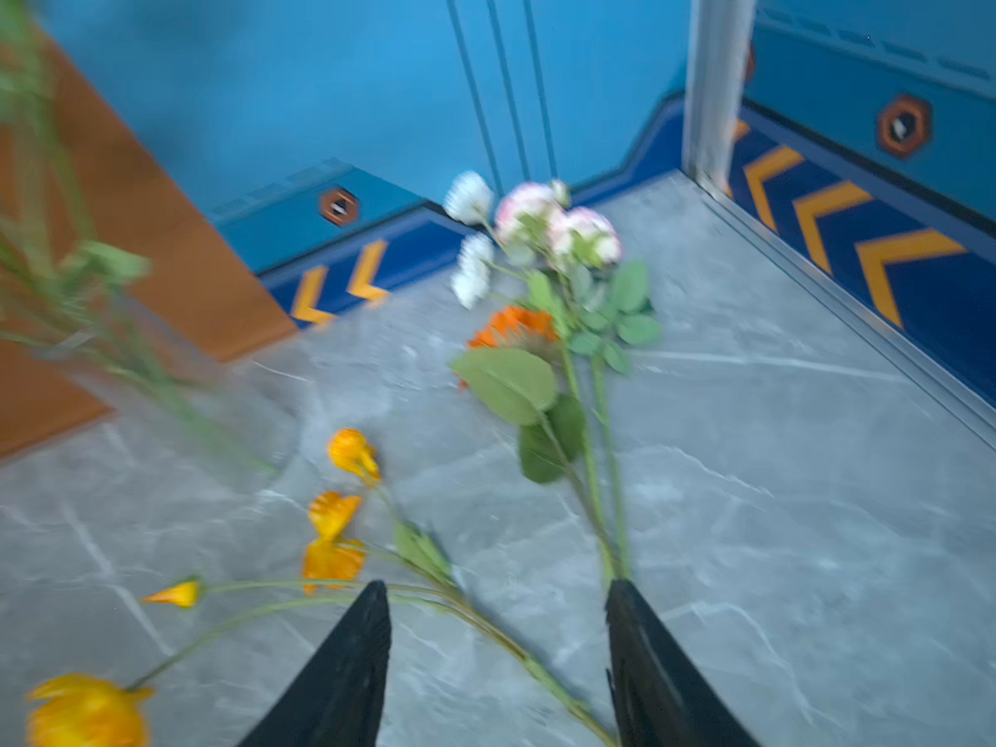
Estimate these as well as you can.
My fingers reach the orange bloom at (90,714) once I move 7.4 in to the left, 5.4 in down and 1.8 in forward.
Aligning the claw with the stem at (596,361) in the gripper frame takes 3.7 in to the right and 3.3 in down.
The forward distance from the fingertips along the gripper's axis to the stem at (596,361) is 10.9 in.
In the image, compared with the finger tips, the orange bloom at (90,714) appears lower.
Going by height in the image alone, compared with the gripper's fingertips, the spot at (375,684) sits lower.
